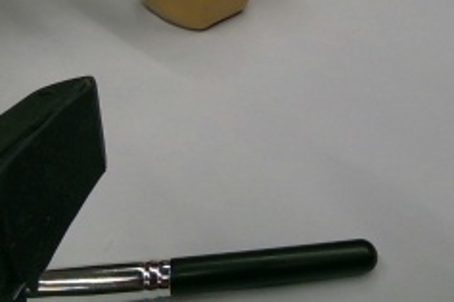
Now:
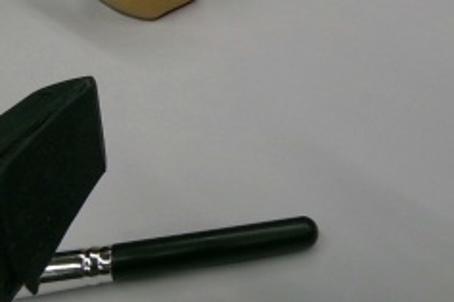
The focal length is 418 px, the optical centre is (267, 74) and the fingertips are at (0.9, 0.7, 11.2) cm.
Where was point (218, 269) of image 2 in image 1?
[275, 289]
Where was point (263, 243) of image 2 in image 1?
[322, 266]
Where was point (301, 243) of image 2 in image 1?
[360, 267]
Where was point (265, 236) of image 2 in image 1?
[325, 258]
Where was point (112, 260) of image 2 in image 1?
[171, 276]
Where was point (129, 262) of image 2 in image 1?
[188, 278]
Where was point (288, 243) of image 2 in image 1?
[347, 267]
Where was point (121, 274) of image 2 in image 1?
[180, 289]
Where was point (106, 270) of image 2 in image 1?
[165, 285]
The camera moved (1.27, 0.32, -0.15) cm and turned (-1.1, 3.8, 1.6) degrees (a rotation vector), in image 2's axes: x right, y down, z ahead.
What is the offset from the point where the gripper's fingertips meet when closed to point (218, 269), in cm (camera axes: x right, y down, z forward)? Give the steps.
Match in image 1: (275, 289)
Lens distortion: small
Corrected for the turn = (275, 289) rotated by (1.1, -3.8, -1.6) degrees = (253, 279)
Disparity in x = 253 - 218 = 35 px
Pixels from centre = 253 - 267 = -14 px
Depth = (focal length · move right - pixels from centre · move ahead) / disparity = (418 · 1.27 - (-14) · (-0.15)) / 35 = (530.86 - 2.1) / 35 = 528.76 / 35 = 15.1 cm
Right of the camera = (x - centre x) · depth / focal length = (218 - 267) · 15.1 / 418 = -1.8 cm
Down from the camera = (y - centre y) · depth / focal length = (269 - 74) · 15.1 / 418 = 7.0 cm
Offset = (right, down, depth) - fingertips = (-1.8, 7.0, 15.1) - (0.9, 0.7, 11.2) = (-2.7, 6.3, 3.9) cm
Would the fingertips close on that exact spot? no
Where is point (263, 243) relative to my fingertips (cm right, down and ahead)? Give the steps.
Match in image 1: (322, 266)
Lens distortion: small
Corrected for the turn = (322, 266) rotated by (1.1, -3.8, -1.6) degrees = (299, 254)
Disparity in x = 299 - 263 = 36 px
Pixels from centre = 299 - 267 = 32 px
Depth = (focal length · move right - pixels from centre · move ahead) / disparity = (418 · 1.27 - 32 · (-0.15)) / 36 = (530.86 - (-4.8)) / 36 = 535.66 / 36 = 14.9 cm
Right of the camera = (x - centre x) · depth / focal length = (263 - 267) · 14.9 / 418 = -0.1 cm
Down from the camera = (y - centre y) · depth / focal length = (243 - 74) · 14.9 / 418 = 6.0 cm
Offset = (right, down, depth) - fingertips = (-0.1, 6.0, 14.9) - (0.9, 0.7, 11.2) = (-1.0, 5.3, 3.7) cm
Would the fingertips close on that exact spot? no
